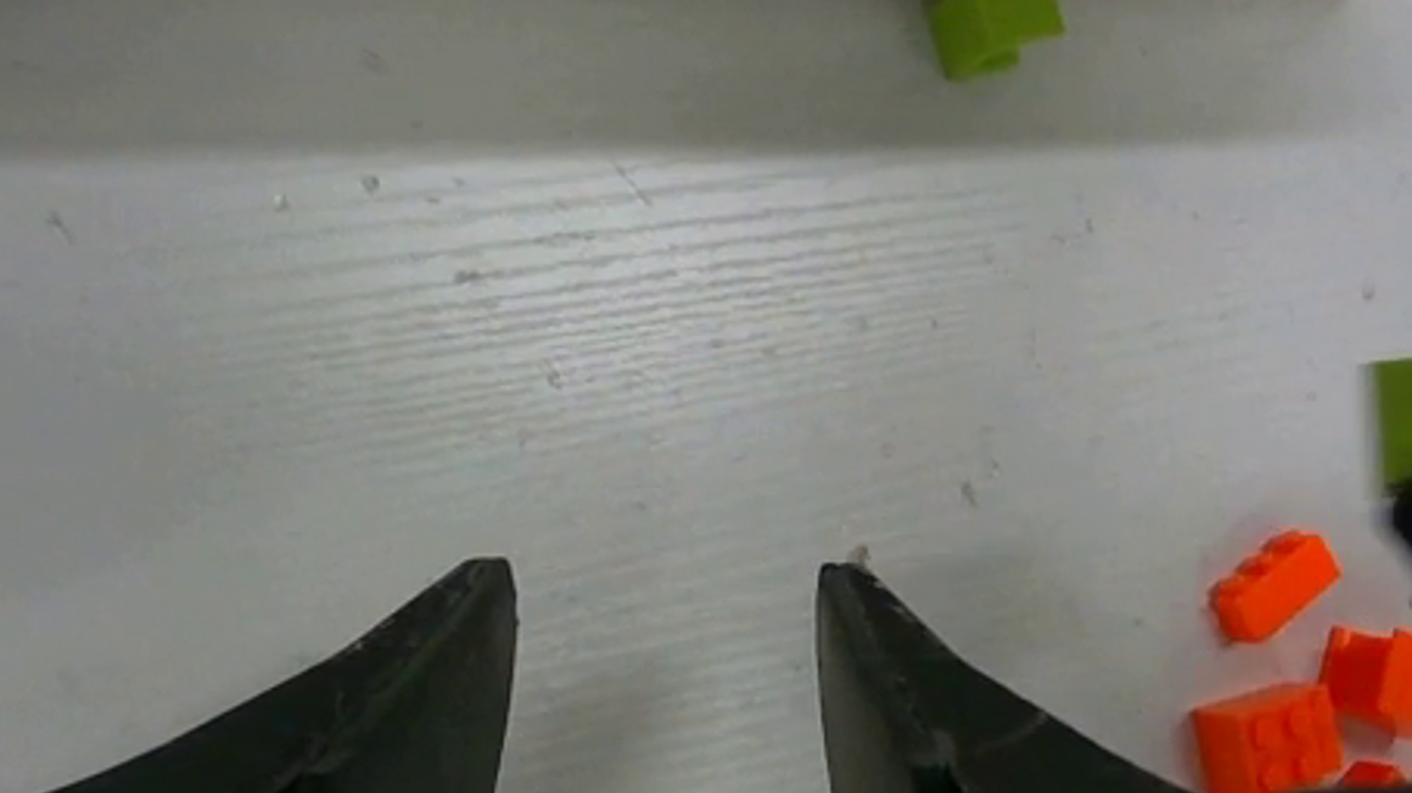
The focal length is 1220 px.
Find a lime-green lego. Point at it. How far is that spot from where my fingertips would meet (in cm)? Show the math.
Where the fingertips would meet: at (681, 588), depth ~ 14.9 cm
Lime-green lego: at (993, 10), depth ~ 20.8 cm
Forward = object depth - fingertip depth = 20.8 - 14.9 = 5.9 cm
Right of the fingertips ~ 5.1 cm
Down from the fingertips ~ -9.2 cm
Total distance = sqrt(forward**2 + right**2 + down**2) = sqrt(5.9**2 + 5.1**2 + (-9.2)**2) = 12.1 cm
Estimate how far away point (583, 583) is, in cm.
18.9
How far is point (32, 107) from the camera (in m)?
0.17
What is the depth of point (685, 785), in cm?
19.1
